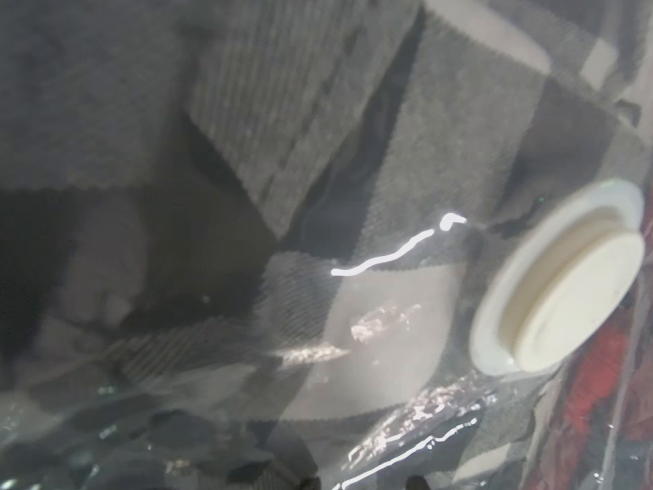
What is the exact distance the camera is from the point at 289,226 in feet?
0.233

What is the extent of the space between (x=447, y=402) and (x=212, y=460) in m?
0.071

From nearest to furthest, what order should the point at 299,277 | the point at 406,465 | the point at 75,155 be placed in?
the point at 75,155
the point at 299,277
the point at 406,465

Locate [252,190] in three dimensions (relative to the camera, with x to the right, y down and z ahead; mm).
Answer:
(-13, -9, 65)

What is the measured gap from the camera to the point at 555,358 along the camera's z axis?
10.2cm

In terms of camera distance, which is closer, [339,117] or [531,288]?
[339,117]

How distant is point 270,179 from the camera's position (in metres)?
0.066

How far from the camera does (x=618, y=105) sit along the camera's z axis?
0.102 m

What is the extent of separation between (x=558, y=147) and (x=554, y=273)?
0.095ft

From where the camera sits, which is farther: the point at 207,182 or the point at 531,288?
the point at 531,288

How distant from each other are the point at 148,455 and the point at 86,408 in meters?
0.015

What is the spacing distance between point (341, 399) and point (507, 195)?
0.063 metres

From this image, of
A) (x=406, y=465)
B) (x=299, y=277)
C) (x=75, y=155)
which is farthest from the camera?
(x=406, y=465)

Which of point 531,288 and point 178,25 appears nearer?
point 178,25

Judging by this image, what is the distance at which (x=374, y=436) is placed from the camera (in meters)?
0.105

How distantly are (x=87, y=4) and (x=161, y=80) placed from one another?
11 millimetres

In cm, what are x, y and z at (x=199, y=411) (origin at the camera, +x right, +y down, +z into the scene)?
(-2.6, 3.2, 7.5)

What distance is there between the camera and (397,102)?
0.221 ft

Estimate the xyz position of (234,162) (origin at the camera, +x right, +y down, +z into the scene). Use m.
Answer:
(-0.015, -0.013, 0.062)

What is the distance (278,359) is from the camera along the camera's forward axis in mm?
84

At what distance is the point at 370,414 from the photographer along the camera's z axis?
0.104 metres

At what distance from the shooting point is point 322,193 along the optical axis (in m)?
0.070

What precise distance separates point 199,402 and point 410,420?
65mm
